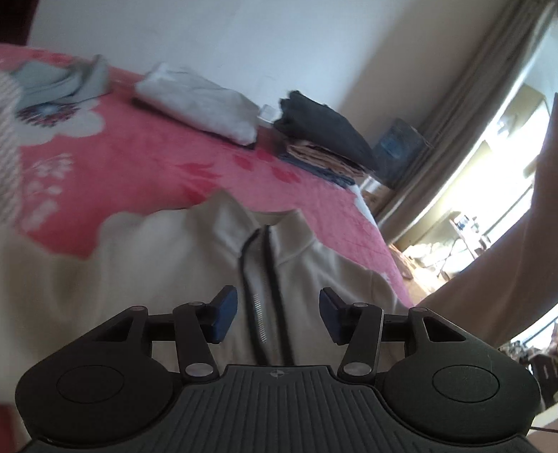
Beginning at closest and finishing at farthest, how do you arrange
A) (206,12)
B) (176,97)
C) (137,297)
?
(137,297) < (176,97) < (206,12)

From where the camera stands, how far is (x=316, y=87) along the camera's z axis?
136.1 centimetres

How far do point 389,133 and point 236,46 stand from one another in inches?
39.73

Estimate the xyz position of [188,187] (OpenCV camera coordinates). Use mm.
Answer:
(-136, -59, 383)

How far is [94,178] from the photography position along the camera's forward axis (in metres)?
0.29

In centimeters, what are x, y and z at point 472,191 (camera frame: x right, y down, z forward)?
(136.5, -24.9, 152.2)

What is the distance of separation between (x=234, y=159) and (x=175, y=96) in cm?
18.0

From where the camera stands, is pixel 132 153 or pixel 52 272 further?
pixel 132 153

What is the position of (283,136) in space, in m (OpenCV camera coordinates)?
(0.010, -0.208, 0.598)

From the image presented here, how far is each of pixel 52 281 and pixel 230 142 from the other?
0.46 meters

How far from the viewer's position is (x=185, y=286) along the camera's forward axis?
269 millimetres

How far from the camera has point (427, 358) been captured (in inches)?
2.24

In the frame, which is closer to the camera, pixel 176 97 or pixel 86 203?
pixel 86 203

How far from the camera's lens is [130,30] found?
0.94 m

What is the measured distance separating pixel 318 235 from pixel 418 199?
130.9 cm

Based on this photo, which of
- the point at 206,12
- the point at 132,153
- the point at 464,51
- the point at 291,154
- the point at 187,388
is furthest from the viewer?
the point at 464,51

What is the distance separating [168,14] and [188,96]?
0.99m

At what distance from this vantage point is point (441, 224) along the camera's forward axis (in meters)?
1.70

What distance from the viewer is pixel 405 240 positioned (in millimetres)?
1817

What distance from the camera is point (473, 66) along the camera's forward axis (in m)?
1.14

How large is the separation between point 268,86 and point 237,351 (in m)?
1.40

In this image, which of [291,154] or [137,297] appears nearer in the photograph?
[137,297]

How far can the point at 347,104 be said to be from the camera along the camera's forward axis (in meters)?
1.44
